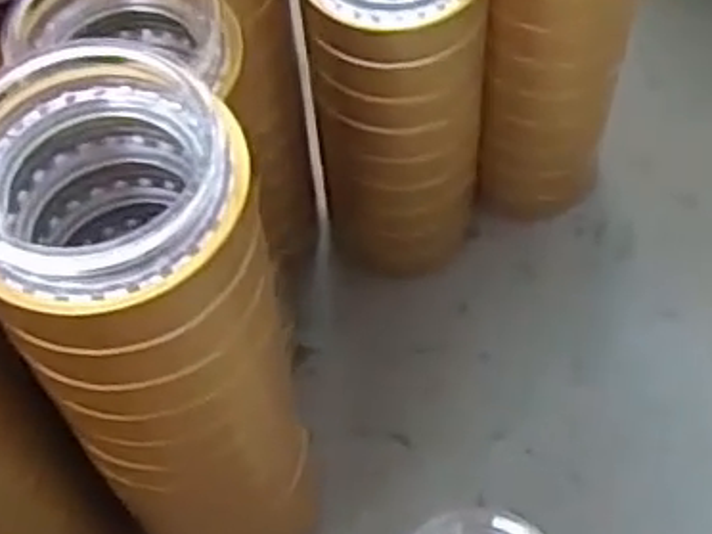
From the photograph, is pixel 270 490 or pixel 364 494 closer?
pixel 270 490

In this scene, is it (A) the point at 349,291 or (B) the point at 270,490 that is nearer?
(B) the point at 270,490

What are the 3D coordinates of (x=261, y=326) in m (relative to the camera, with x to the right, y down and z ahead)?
(-0.025, 0.015, 0.290)

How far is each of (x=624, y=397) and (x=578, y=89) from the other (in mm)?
139

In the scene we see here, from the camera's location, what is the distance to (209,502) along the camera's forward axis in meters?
0.37

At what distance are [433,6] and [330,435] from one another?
0.20 meters

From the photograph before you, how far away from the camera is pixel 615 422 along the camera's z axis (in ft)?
1.61

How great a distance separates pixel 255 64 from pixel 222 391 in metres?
0.15

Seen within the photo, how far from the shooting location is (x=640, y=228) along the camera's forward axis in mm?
537

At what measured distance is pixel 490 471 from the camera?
47.9 centimetres

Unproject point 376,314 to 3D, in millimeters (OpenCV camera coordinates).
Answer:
(9, 22, 524)

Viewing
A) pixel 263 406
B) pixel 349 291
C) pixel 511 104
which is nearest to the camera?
pixel 263 406

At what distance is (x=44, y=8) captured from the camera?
0.31 meters

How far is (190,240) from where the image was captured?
245 millimetres

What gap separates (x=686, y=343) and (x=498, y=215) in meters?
0.11

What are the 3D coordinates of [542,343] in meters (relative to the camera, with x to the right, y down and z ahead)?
(0.086, 0.035, 0.512)

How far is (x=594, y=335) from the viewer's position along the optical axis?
51.2 cm

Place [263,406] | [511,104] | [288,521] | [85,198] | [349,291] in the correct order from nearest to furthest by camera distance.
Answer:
1. [85,198]
2. [263,406]
3. [288,521]
4. [511,104]
5. [349,291]

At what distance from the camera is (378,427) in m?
0.49

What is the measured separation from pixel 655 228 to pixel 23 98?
36.0 cm

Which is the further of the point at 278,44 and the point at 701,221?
the point at 701,221

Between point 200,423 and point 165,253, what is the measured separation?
3.34 inches

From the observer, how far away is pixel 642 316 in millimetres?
517
